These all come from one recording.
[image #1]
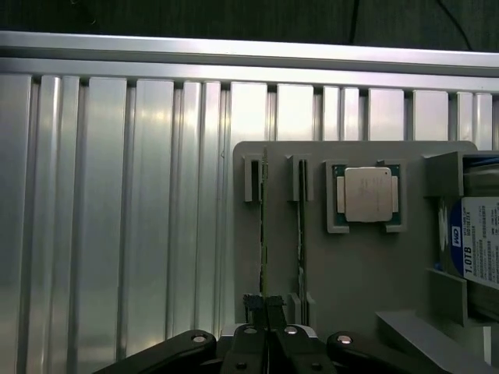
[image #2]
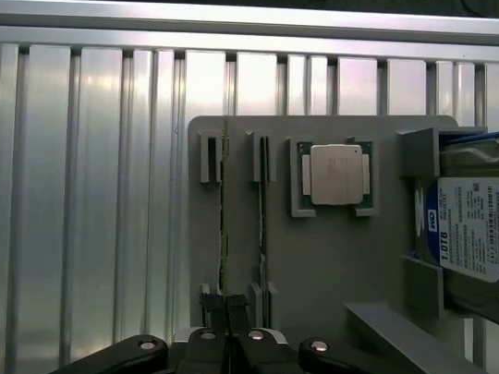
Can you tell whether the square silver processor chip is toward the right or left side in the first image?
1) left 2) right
2) right
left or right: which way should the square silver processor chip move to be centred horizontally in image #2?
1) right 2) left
2) left
